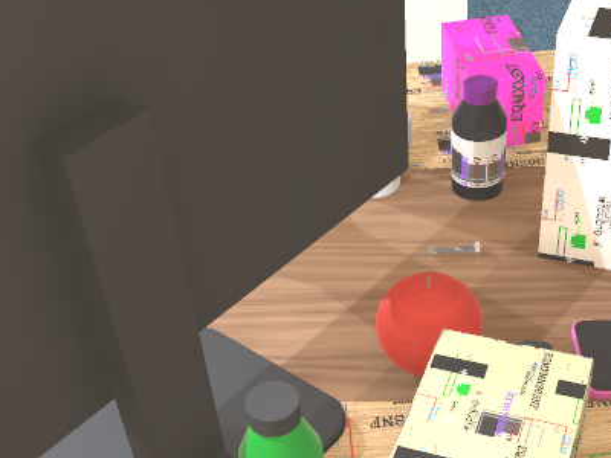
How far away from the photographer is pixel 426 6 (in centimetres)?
249.3

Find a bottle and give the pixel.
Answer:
[478, 141]

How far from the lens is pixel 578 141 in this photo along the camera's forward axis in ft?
2.401

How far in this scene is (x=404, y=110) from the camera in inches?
29.03

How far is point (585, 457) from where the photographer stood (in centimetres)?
64.3

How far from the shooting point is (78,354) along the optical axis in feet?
1.850

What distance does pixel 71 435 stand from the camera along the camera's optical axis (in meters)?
0.688

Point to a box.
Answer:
[599,127]

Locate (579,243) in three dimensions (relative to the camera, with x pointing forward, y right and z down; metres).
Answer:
(0.787, 0.226, 0.012)

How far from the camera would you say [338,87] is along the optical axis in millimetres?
664

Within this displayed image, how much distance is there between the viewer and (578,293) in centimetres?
77.2

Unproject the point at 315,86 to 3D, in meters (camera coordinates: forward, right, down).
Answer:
(0.644, 0.007, -0.094)
